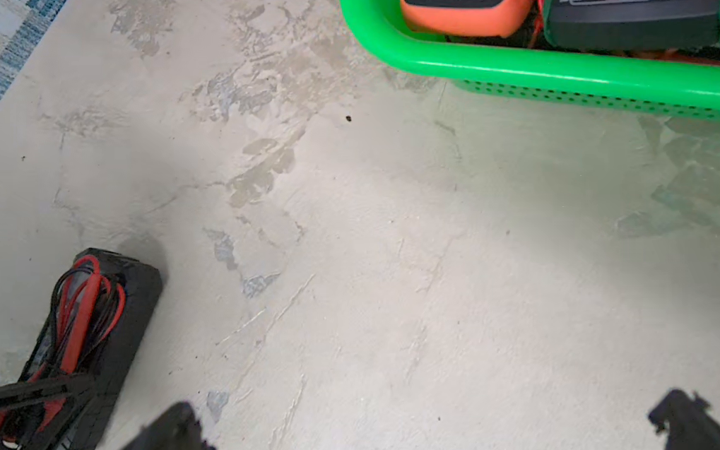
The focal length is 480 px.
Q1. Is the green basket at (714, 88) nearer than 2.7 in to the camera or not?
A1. no

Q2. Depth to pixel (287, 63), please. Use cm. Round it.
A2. approx. 39 cm

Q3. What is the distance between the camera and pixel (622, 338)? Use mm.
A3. approx. 246 mm

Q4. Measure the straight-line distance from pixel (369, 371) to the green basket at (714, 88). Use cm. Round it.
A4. approx. 23 cm

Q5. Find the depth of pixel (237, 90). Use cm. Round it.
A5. approx. 40 cm

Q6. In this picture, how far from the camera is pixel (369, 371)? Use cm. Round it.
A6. approx. 30 cm

